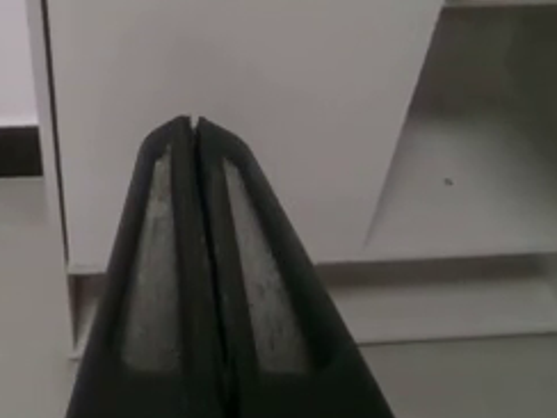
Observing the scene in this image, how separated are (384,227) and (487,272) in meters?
0.207

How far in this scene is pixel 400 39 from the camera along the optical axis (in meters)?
0.559

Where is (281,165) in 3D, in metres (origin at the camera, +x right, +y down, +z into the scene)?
(0.000, -0.036, 0.621)

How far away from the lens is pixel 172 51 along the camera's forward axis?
51.9cm

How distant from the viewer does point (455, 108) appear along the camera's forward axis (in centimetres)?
91.5

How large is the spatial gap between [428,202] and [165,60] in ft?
1.254

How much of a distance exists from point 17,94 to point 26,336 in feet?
0.951

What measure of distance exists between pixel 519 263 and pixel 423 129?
200 mm

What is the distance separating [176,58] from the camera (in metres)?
0.525

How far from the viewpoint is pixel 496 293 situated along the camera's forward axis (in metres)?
0.910

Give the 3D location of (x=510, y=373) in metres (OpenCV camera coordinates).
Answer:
(0.245, 0.178, 0.888)

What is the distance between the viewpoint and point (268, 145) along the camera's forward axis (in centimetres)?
60.0

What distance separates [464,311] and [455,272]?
0.052m

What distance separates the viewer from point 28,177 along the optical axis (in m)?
0.934

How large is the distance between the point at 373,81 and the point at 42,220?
0.492 meters

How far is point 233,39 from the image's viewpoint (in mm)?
525

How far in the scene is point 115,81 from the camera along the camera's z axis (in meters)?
0.527

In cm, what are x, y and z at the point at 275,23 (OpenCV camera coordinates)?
(-0.4, -12.9, 52.4)
